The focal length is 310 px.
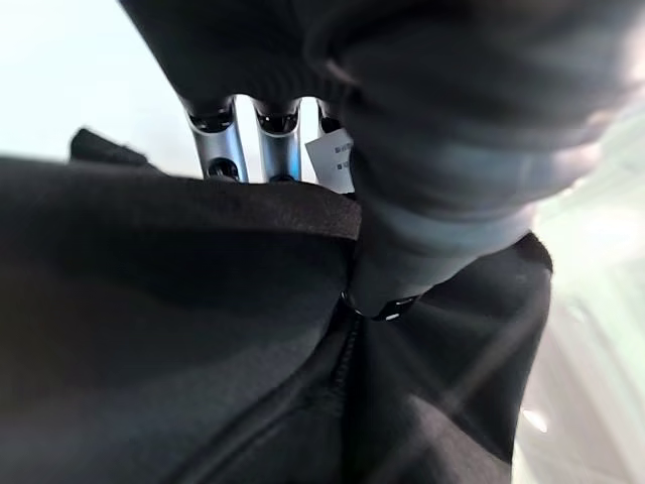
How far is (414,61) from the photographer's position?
1.90 inches

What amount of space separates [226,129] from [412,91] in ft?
0.291

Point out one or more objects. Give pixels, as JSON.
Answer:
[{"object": "small white tag", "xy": [339, 160]}, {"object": "dark cloth", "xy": [180, 333]}]

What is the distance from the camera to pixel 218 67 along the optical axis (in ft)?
0.237

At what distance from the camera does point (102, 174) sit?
9.2cm

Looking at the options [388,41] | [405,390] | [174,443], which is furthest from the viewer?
[405,390]

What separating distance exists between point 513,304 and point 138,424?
120mm

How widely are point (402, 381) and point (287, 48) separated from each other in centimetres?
9.1

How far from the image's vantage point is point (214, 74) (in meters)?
0.074

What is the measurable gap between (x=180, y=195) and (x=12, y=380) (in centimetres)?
5.9

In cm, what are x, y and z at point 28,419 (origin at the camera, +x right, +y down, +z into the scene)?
(-6.1, 3.3, 6.4)

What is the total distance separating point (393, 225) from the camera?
7.2 centimetres

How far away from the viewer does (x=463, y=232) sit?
70mm

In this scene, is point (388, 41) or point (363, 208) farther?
point (363, 208)

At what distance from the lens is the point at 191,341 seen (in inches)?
3.12

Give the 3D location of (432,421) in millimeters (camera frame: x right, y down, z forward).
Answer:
(30, 47, 93)

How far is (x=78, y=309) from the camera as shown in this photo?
0.076 m

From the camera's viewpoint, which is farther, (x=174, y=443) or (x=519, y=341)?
(x=519, y=341)
